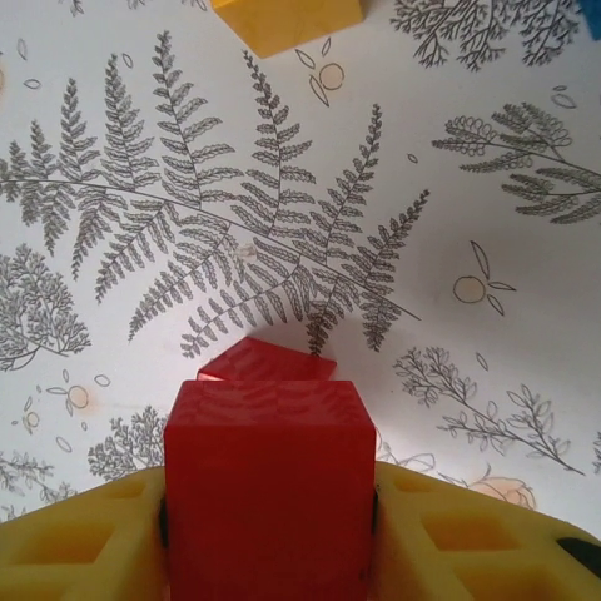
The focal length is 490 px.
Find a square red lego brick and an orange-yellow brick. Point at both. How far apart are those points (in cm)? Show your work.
Square red lego brick: at (271, 460), depth ≈ 7.5 cm
Orange-yellow brick: at (273, 25), depth ≈ 12.7 cm
Gap across the image ≈ 9.6 cm
Depth gap = 12.7 − 7.5 = 5.2 cm
Distance = √(gap across the image² + depth gap²) = √(9.6² + 5.2²) = 10.9 cm
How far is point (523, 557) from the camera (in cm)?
5.9
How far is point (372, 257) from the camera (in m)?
0.147
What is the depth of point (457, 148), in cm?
13.5
